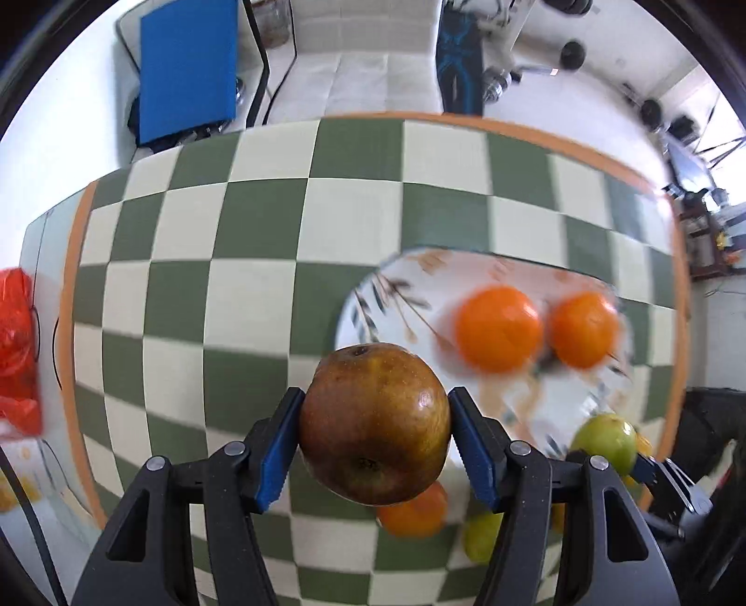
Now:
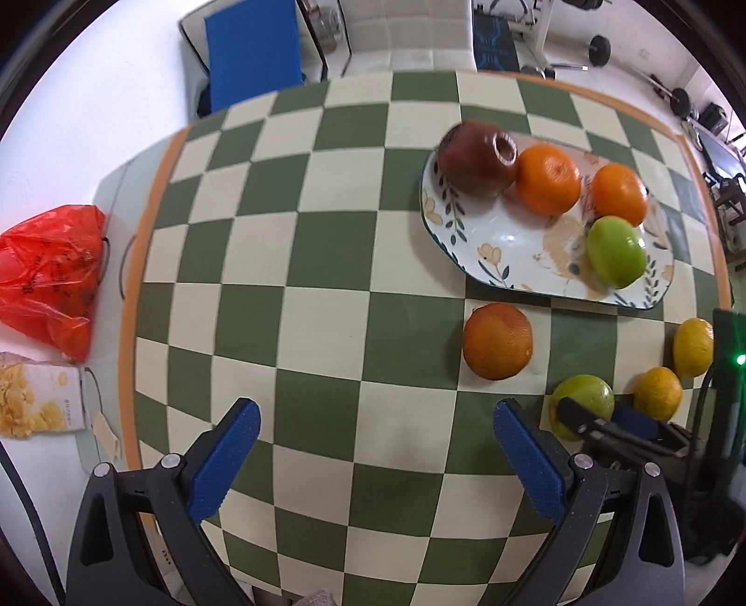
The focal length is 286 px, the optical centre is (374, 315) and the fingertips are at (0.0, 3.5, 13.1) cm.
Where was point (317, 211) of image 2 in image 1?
[223, 349]
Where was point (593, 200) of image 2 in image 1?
[549, 334]
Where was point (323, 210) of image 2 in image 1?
[230, 349]
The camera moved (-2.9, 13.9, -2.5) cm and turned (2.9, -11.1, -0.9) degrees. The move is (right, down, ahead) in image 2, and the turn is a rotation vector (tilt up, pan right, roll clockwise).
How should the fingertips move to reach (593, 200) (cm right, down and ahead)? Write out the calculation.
Same point in image 1: (549, 334)
Lens distortion: too large to triangulate
Depth ~ 19.8 cm
Right of the camera ~ 21.0 cm
Down from the camera ~ -11.1 cm
Offset = (right, down, depth) - fingertips = (21.0, -11.1, 19.8) - (0.0, 3.5, 13.1) = (21.0, -14.6, 6.7) cm
If I closed now, would that point be between the fingertips? no
